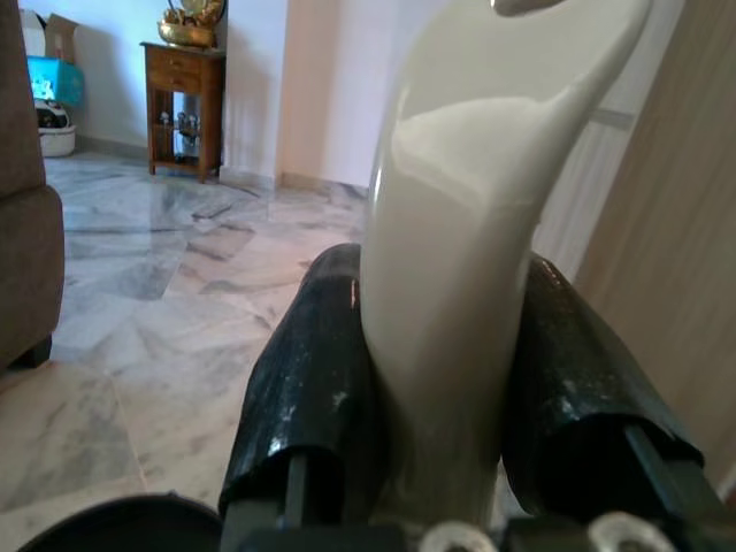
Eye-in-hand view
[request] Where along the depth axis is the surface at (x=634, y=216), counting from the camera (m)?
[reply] 0.801 metres
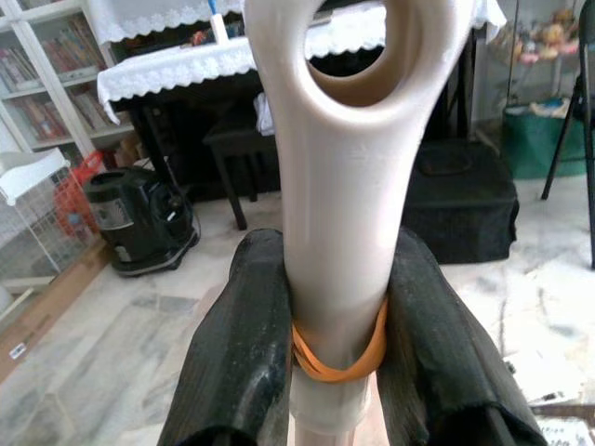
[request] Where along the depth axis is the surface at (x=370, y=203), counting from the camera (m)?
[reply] 0.061 metres
